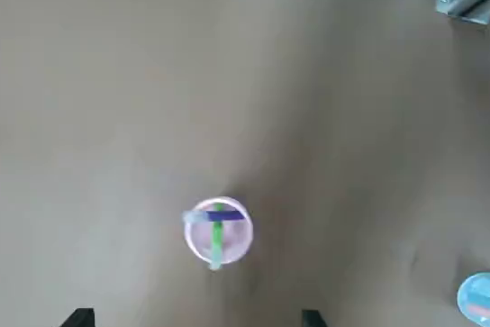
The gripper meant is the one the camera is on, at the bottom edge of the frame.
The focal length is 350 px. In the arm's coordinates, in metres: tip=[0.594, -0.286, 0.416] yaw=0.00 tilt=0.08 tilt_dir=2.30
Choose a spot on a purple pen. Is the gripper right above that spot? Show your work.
Purple pen: at (224, 216)
Spot straight below the gripper: (230, 218)
Offset right in the picture ~ -0.008 m
Offset up in the picture ~ 0.003 m
Picture right, in the arm's axes = (cos(yaw), sin(yaw)) = (cos(0.00), sin(0.00)) = (1.000, 0.000)
Picture up, in the arm's axes = (-sin(yaw), cos(yaw)) = (0.000, 1.000)
Move = offset right * picture right + offset up * picture up = -0.008 * (1.000, 0.000) + 0.003 * (0.000, 1.000) = (-0.008, 0.003) m
Target = tip + move = (0.594, -0.286) + (-0.008, 0.003) = (0.586, -0.283) m
Length of the move = sqrt((-0.008)**2 + 0.003**2) = 0.009 m
Lined up (within 0.02 m)? 0.009 < 0.02, so yes
